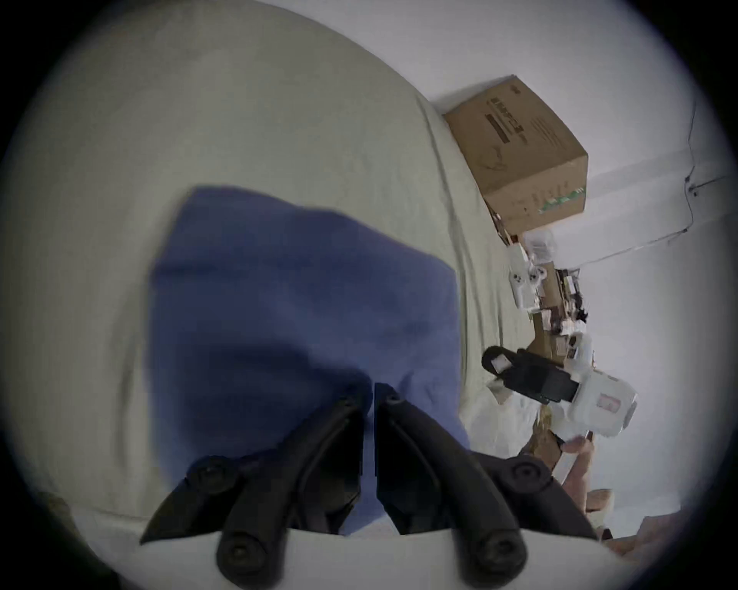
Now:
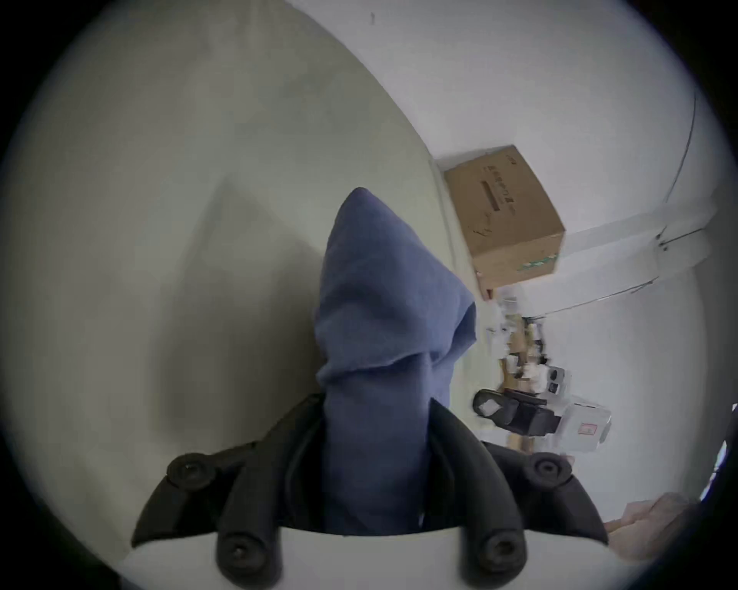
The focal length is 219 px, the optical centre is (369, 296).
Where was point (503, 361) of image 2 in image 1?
[535, 316]
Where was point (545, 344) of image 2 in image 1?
[582, 298]
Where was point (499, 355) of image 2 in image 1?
[529, 308]
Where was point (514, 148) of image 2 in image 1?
[515, 78]
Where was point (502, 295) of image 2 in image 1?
[529, 242]
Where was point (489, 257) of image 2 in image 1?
[506, 194]
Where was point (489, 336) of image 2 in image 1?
[515, 285]
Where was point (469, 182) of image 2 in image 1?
[472, 118]
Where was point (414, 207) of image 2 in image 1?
[365, 115]
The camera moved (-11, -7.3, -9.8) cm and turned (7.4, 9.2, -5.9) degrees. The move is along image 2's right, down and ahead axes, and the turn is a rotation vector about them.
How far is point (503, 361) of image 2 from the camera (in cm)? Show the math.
Match in image 1: (535, 316)
Lens distortion: too large to triangulate
Depth: about 118.8 cm
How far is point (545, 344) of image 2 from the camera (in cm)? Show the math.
Match in image 1: (582, 298)
Lens distortion: too large to triangulate
Depth: about 238.2 cm
